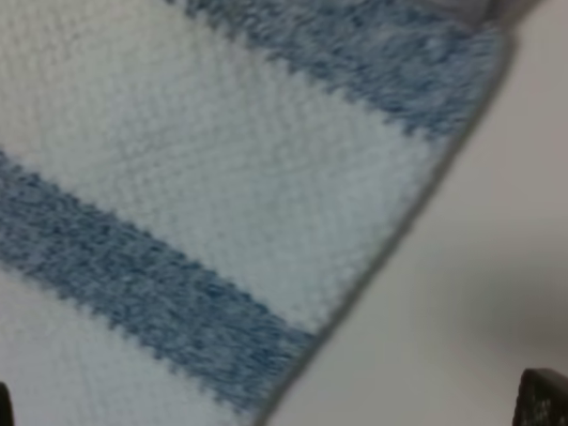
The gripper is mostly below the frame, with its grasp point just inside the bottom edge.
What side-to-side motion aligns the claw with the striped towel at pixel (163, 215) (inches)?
left by 1.2 in
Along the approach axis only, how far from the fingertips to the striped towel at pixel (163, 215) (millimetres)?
164 mm
